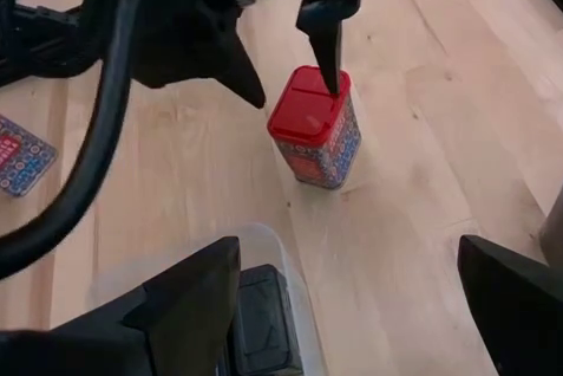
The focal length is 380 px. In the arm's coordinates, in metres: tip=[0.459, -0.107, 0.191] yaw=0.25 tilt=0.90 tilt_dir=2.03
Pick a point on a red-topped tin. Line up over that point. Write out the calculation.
Red-topped tin: pixel (305, 117)
Spot straight below the gripper: (398, 337)
Offset right in the picture ≈ -0.046 m
Offset up in the picture ≈ 0.137 m
Picture right, in the arm's axes = (cos(yaw), sin(yaw)) = (cos(0.25), sin(0.25)) = (0.969, 0.247)
Picture up, in the arm's axes = (-sin(yaw), cos(yaw)) = (-0.247, 0.969)
Move = offset right × picture right + offset up × picture up = -0.046 × (0.969, 0.247) + 0.137 × (-0.247, 0.969) = (-0.078, 0.121) m
Target = tip + move = (0.459, -0.107) + (-0.078, 0.121) = (0.381, 0.014) m
Length of the move = √((-0.078)² + 0.121²) = 0.144 m
Already lined up (within 0.02 m)? 0.144 ≥ 0.02, so no
